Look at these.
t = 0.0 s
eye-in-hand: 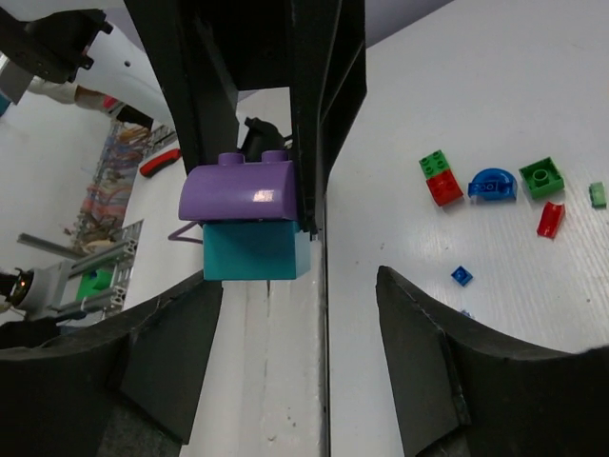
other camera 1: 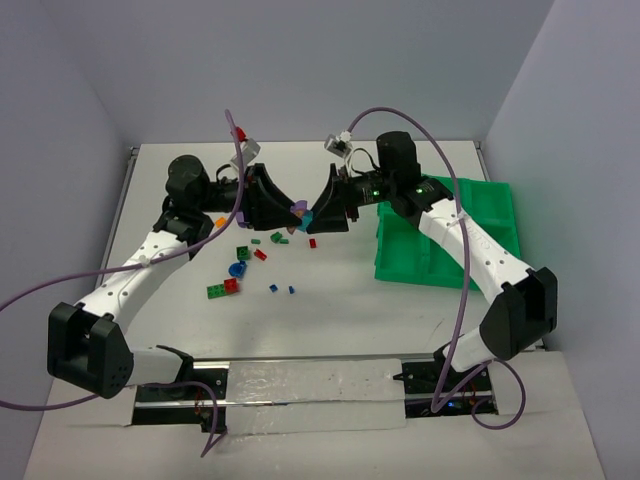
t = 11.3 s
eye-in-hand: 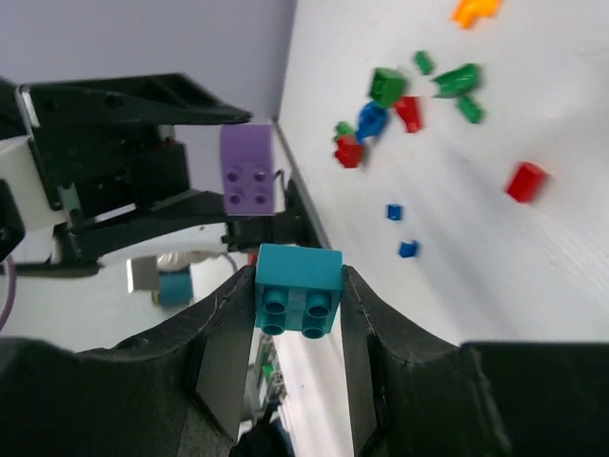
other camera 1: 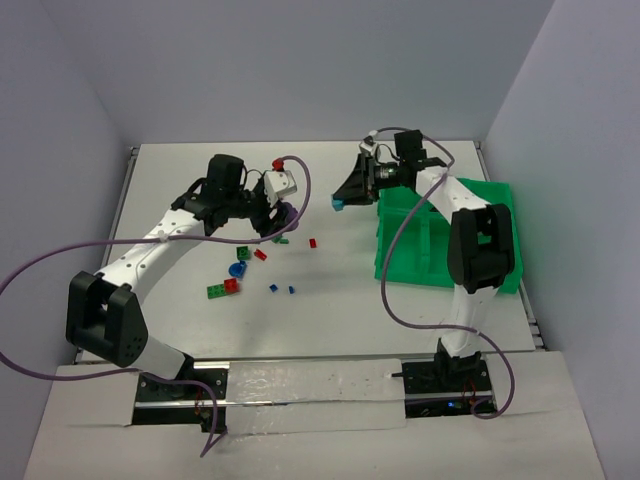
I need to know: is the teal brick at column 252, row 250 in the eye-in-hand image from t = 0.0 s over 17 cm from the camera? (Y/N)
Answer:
N
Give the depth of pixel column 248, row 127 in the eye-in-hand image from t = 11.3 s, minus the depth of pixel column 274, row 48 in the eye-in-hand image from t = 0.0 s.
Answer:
6.6 cm
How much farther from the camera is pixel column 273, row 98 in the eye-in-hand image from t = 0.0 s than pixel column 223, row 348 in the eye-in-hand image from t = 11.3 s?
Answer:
67.9 cm
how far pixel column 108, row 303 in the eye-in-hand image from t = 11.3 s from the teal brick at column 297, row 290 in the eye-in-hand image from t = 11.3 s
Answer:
297.3 cm
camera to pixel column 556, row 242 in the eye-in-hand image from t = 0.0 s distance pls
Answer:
37.2 cm
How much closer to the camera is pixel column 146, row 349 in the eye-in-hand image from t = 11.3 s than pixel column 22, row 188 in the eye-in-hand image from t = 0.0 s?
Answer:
191.9 cm
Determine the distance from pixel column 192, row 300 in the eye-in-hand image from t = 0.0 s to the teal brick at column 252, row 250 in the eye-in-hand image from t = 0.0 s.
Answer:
2.3 cm
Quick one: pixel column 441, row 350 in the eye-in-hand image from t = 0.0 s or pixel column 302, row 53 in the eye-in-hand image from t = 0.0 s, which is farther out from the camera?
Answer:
pixel column 302, row 53 in the eye-in-hand image from t = 0.0 s
